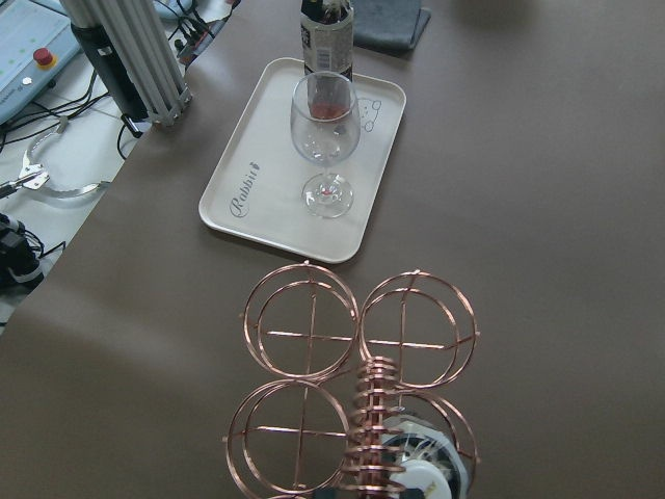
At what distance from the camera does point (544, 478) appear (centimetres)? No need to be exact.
Close to 52 cm.
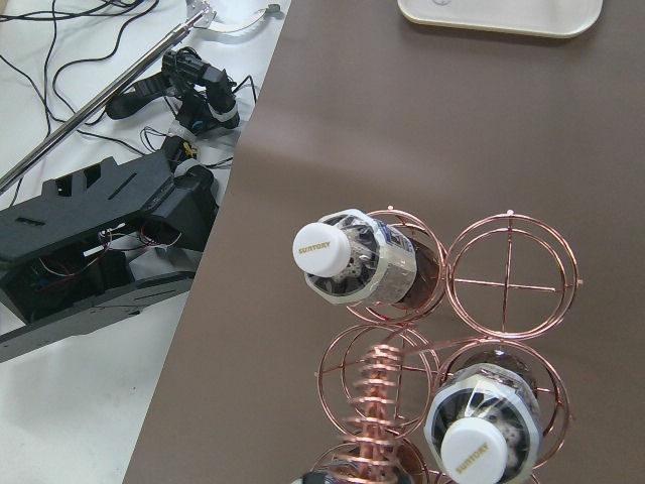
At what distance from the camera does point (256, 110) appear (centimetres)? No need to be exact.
Close to 57 cm.
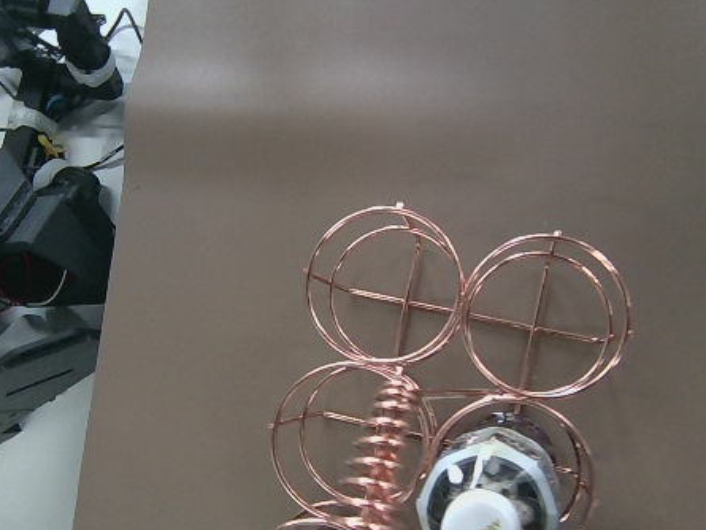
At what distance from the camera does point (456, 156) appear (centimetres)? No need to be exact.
Close to 50 cm.
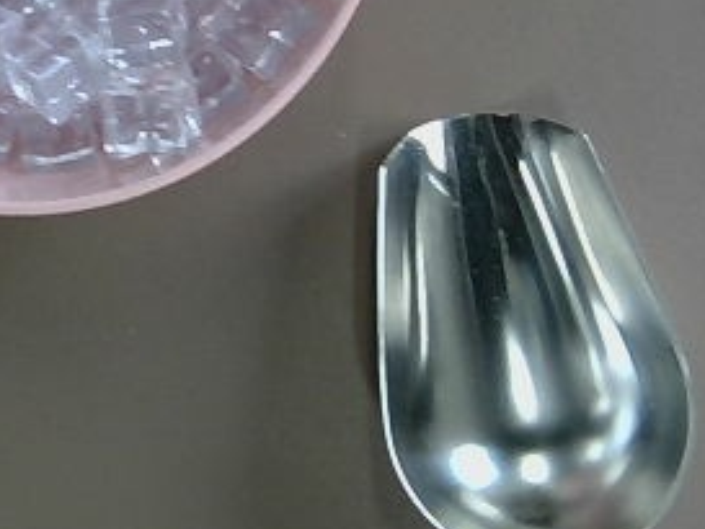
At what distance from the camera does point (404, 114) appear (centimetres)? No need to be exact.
Close to 43 cm.
